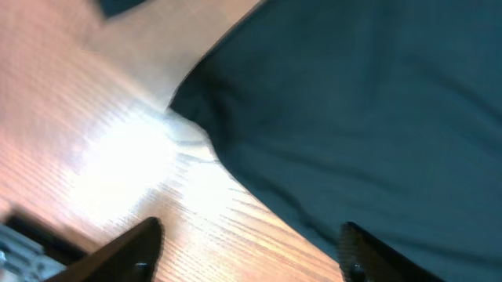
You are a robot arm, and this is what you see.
The distance from the fingertips to the black cloth at (340, 96) is 17 cm.
